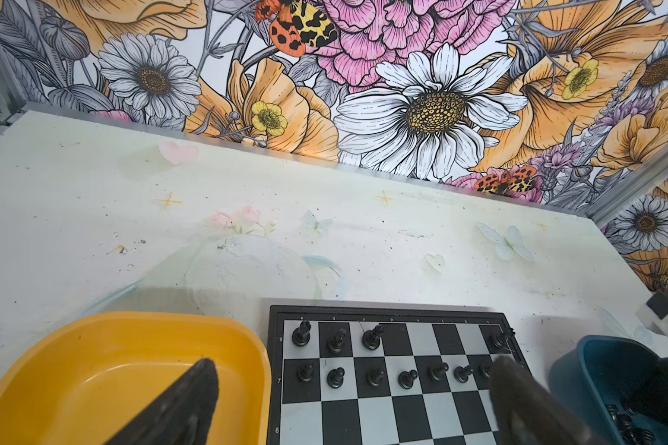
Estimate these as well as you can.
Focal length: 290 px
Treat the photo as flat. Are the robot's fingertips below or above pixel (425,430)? above
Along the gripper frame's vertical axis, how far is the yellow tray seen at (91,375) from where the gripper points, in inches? 5.2 down
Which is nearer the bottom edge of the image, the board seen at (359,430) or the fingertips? the board seen at (359,430)
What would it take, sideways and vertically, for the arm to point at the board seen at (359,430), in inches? 0.2 right, 7.8 down
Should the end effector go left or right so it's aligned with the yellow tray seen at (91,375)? left
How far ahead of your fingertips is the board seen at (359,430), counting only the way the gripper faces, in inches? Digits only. 3.6
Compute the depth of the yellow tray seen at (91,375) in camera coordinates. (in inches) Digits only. 9.3
